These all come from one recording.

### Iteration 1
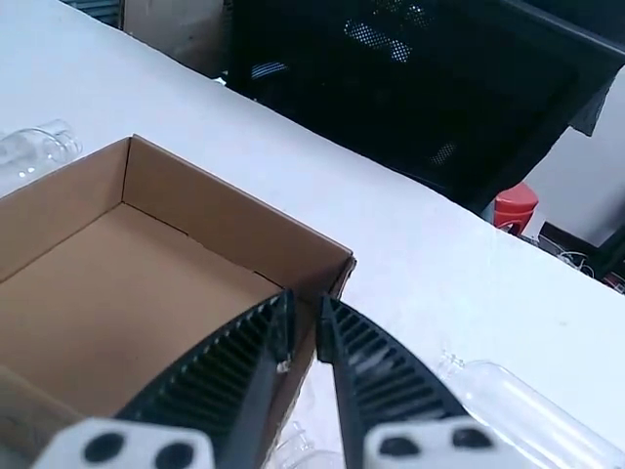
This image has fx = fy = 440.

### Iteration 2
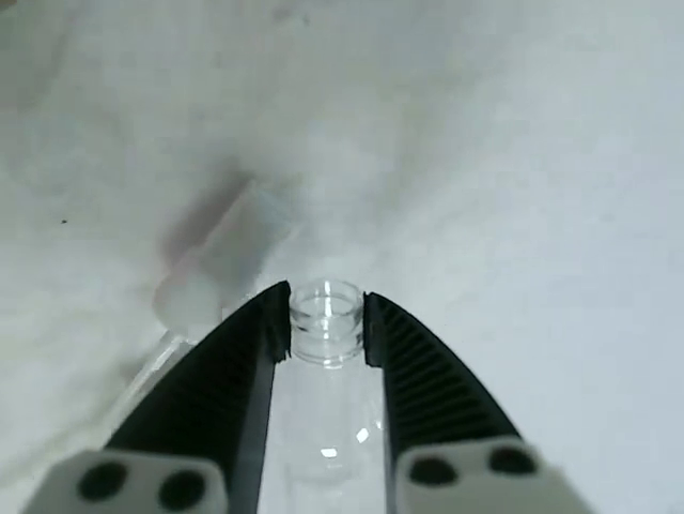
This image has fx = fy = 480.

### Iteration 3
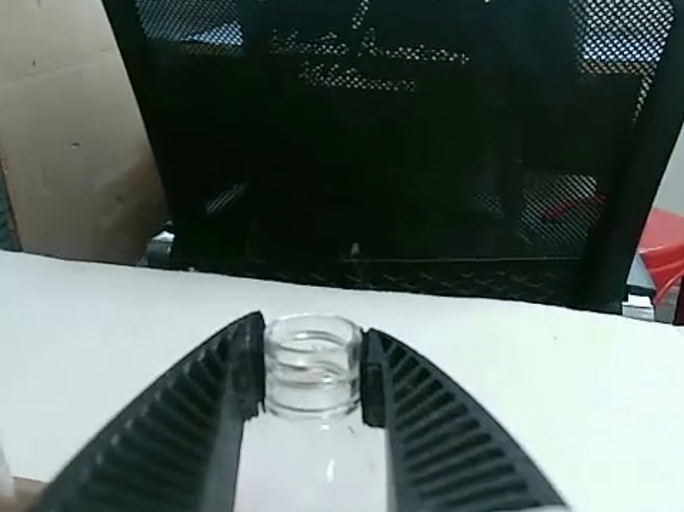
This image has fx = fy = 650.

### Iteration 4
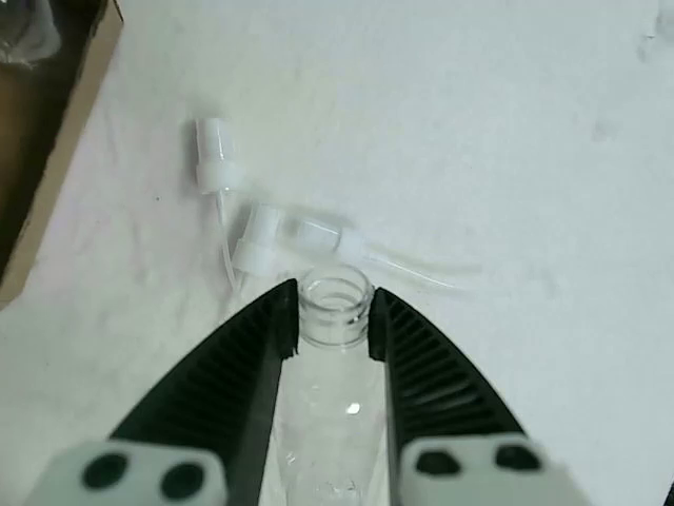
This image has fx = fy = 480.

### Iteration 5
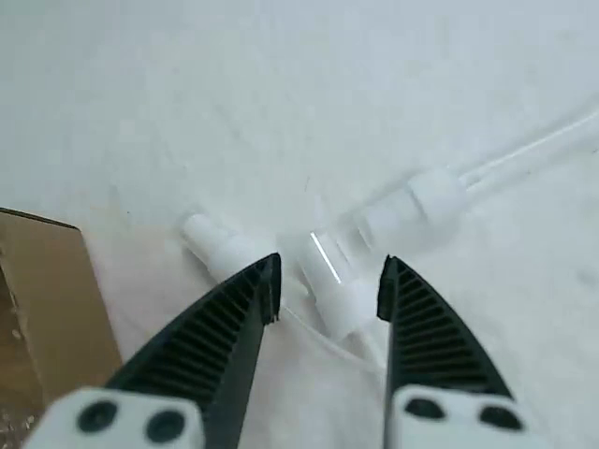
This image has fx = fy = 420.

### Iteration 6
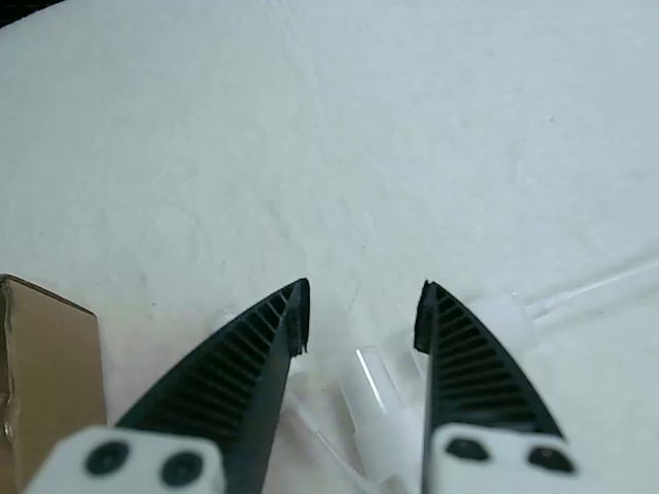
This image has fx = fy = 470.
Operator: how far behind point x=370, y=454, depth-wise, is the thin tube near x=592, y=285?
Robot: 2.5 cm
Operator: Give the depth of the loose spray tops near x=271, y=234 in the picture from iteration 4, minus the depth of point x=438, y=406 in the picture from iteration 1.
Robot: 19.1 cm
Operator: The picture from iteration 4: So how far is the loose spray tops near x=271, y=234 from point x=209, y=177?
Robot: 4.7 cm
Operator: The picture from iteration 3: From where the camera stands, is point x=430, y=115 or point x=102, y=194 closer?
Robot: point x=430, y=115
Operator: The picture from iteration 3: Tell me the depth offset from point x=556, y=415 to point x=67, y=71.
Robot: 54.8 cm
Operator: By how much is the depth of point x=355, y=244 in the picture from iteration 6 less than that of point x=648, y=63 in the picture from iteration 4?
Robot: 15.9 cm
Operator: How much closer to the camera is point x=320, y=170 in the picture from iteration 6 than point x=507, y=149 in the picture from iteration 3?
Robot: 31.3 cm
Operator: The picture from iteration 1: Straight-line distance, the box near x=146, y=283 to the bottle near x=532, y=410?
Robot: 25.3 cm
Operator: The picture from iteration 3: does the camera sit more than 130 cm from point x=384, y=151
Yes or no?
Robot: no
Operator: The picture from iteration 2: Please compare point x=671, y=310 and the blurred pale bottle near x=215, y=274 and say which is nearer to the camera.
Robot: the blurred pale bottle near x=215, y=274
